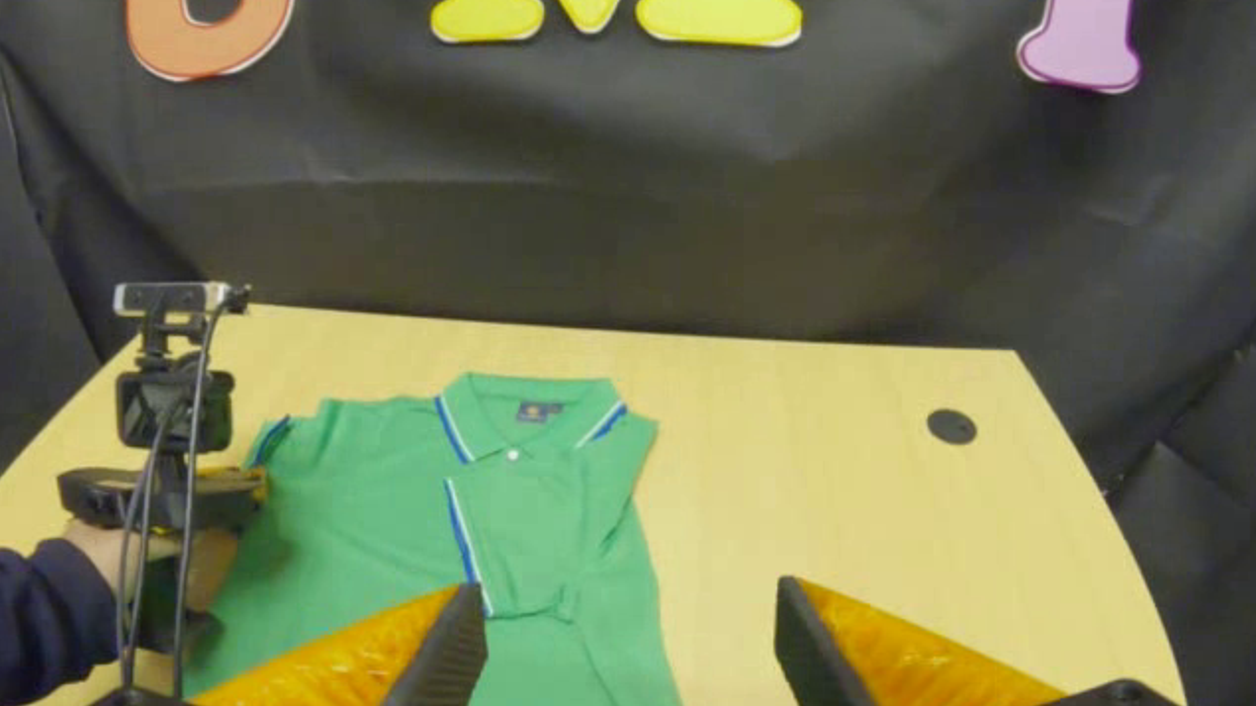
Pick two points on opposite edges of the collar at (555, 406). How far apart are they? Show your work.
True span ≈ 17.5 cm
Edges: (441, 420), (620, 399)
Span in the image = √((620 - 441)² + (420 - 399)²) = 180 px
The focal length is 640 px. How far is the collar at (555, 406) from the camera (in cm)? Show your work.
Distance = focal length · true span / span in the image = 640 · 17.5 / 180 = 62.2 cm
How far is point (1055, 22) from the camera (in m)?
0.463
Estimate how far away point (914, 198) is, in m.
0.608
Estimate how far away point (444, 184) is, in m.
0.645
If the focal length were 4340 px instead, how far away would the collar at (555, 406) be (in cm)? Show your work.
Distance = focal length · true span / span in the image = 4340 · 17.5 / 180 = 421.9 cm
